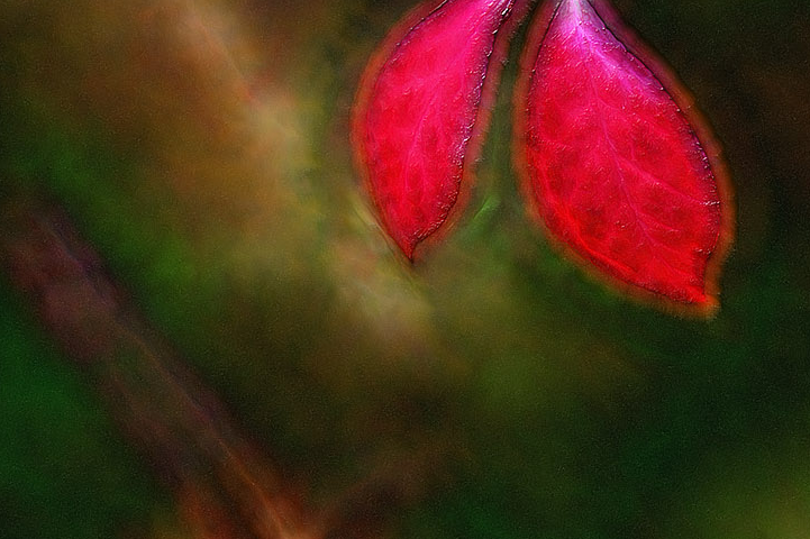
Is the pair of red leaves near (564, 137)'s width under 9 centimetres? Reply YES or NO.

YES

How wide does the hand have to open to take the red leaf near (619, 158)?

1.8 centimetres

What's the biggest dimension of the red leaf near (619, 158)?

3.4 centimetres

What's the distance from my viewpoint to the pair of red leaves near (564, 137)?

11.0 centimetres

